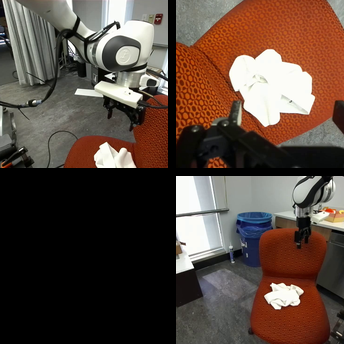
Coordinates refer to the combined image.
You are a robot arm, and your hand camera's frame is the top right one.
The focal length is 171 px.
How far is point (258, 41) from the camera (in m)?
0.574
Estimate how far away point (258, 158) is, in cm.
8.0
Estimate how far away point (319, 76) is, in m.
0.595
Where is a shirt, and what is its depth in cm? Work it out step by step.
Pixel: (271, 88)
Opposite edges: (241, 94), (309, 74)
Size in pixels = √((309 - 241)² + (94 - 74)²) = 71 px
Real size ≈ 24.4 cm
Distance = focal length · real size / size in pixels = 171 · 24.4 / 71 = 58.8 cm
